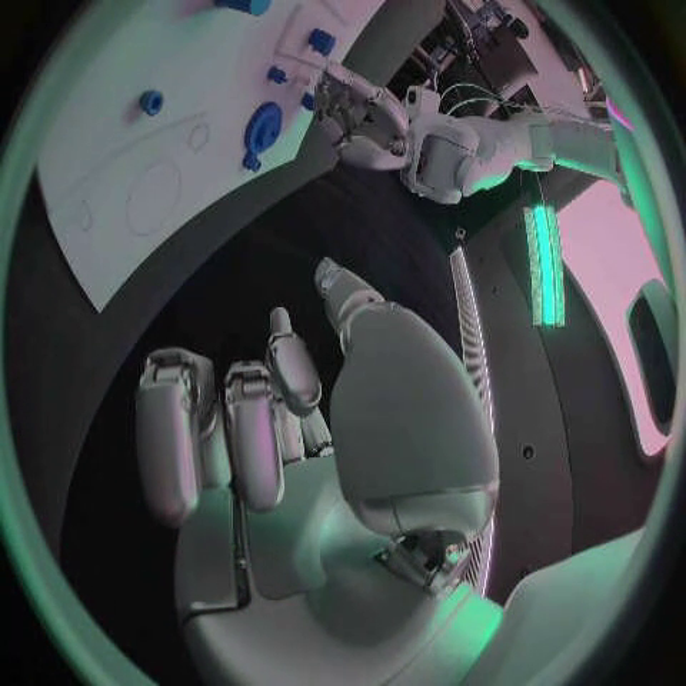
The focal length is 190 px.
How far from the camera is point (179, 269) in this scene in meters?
0.223

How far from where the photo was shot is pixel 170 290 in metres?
0.227

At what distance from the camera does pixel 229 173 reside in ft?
0.638

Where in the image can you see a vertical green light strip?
(545, 265)

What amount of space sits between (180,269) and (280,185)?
269 millimetres

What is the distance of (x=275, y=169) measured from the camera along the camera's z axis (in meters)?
0.303

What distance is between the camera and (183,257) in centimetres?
22.0

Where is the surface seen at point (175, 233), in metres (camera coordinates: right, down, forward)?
(-0.202, -0.109, 0.176)

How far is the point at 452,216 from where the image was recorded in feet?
7.476

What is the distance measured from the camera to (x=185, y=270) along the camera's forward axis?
23.9cm

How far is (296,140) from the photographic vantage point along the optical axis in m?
0.280

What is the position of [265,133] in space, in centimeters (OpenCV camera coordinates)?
(-9.0, -20.9, 17.7)

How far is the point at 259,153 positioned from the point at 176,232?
0.451 feet

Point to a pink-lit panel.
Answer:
(606, 256)
